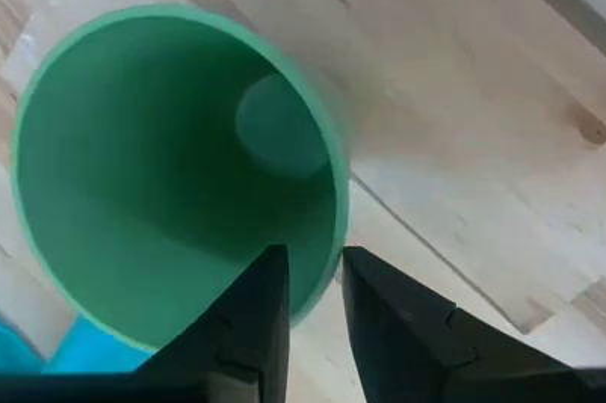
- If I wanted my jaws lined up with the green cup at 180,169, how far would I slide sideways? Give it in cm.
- 5.0 cm to the left
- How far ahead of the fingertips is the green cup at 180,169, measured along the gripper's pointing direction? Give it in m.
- 0.087 m
